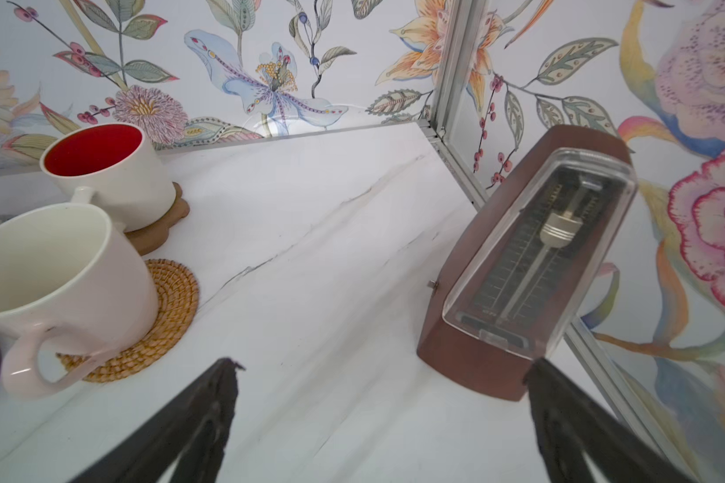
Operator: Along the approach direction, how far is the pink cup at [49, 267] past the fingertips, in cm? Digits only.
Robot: 11.8
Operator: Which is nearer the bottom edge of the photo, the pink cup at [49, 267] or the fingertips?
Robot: the fingertips
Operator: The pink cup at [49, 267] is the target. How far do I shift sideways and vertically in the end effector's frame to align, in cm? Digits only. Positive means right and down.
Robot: -25.4, 5.0
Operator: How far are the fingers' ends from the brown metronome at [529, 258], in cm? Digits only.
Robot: 12.3
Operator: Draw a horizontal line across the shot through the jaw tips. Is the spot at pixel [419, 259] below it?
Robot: no
